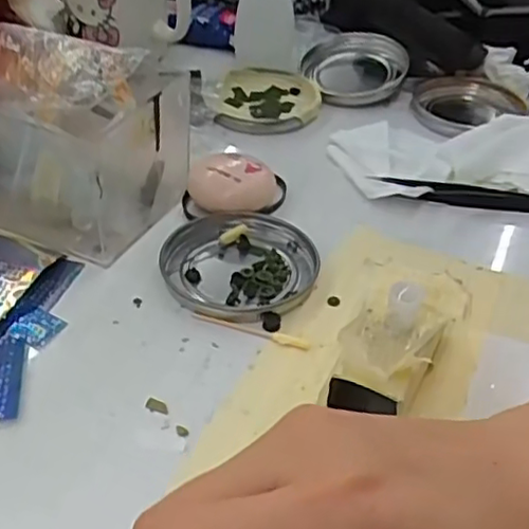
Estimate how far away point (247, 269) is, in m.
0.350
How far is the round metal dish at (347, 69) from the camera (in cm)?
51.2
